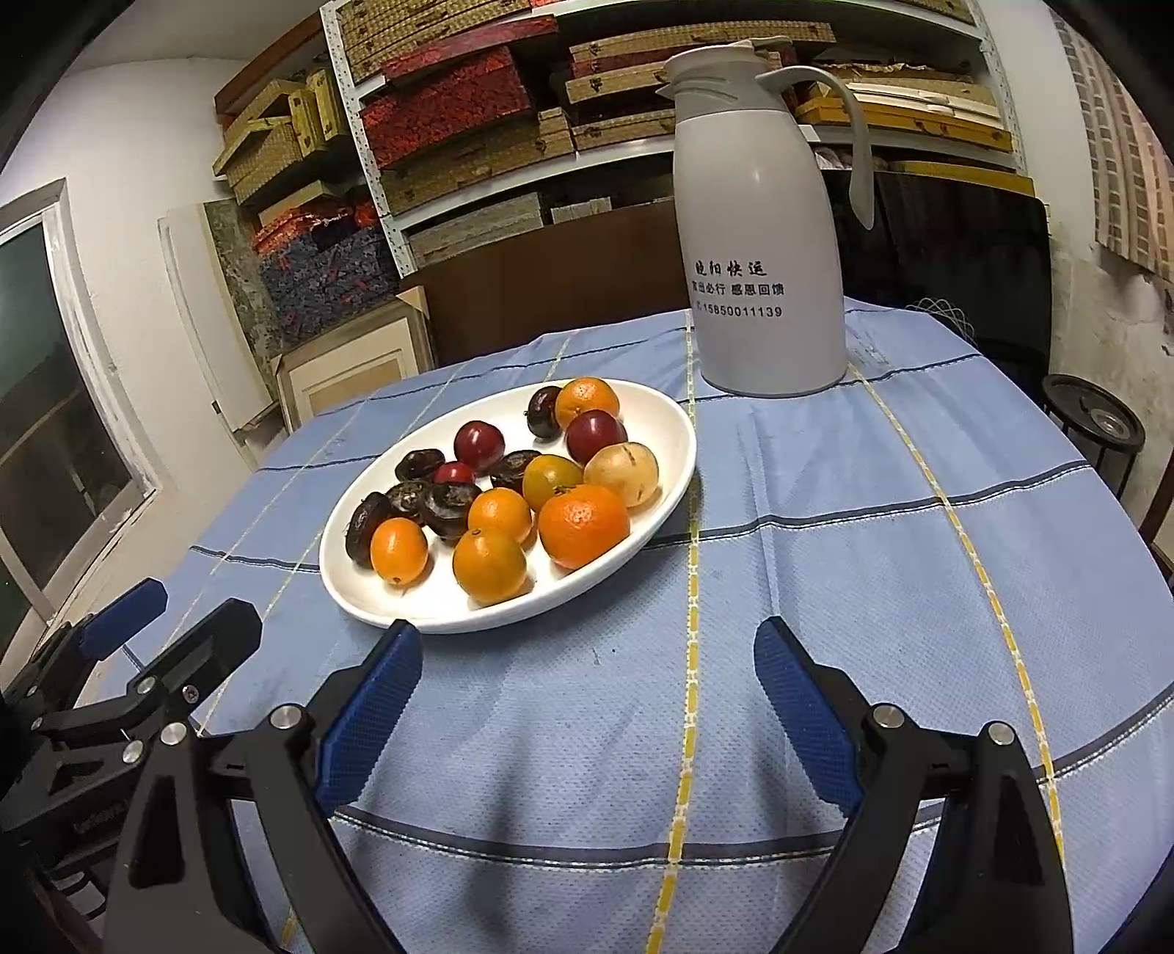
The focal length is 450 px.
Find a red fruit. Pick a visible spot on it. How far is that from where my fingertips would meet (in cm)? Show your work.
Where the fingertips would meet: at (594, 624), depth ≈ 12.9 cm
Red fruit: at (478, 445), depth ≈ 31.2 cm
Ahead = object depth − fingertip depth = 31.2 − 12.9 = 18.3 cm
Right of the fingertips ≈ -8.0 cm
Down from the fingertips ≈ -7.5 cm
Distance = √(ahead² + right² + down²) = √(18.3² + (-8.0)² + (-7.5)²) = 21.3 cm
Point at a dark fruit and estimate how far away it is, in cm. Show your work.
Pixel: (593, 432)
Edges: (567, 447), (616, 420)
Span in pixels = √((616 − 567)² + (447 − 420)²) = 56 px
Actual span ≈ 3.6 cm
Depth = focal length × actual span / span in pixels = 450 × 3.6 / 56 = 28.9 cm
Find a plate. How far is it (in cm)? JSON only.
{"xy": [434, 604], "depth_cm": 23.6}
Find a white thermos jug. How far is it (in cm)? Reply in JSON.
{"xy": [756, 227], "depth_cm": 26.6}
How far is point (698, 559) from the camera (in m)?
0.23
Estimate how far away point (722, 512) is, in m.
0.25
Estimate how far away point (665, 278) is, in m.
1.01
